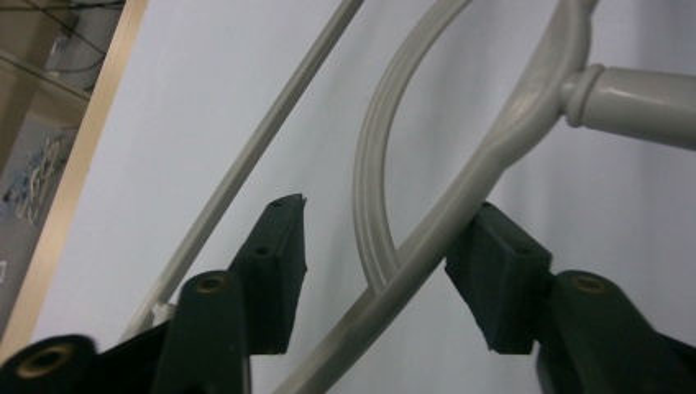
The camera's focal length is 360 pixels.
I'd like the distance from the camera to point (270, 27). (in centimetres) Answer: around 29.8cm
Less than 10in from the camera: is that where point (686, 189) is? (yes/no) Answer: yes
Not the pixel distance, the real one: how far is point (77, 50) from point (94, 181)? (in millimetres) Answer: around 1994mm
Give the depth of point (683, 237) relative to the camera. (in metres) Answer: around 0.148m
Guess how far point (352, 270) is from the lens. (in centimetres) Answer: around 20.8cm
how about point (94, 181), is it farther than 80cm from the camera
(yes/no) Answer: no
